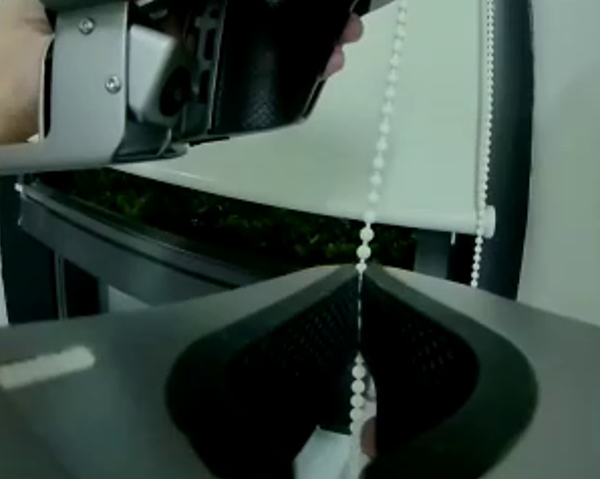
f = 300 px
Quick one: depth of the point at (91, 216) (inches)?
Approx. 15.9 in.
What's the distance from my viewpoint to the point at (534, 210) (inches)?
Approx. 7.3 in.
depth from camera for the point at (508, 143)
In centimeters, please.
Approx. 18.6 cm.
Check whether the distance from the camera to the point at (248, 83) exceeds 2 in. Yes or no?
Yes.
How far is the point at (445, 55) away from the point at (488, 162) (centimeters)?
Approx. 9.0 cm.
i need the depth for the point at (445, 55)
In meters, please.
Approx. 0.180 m.
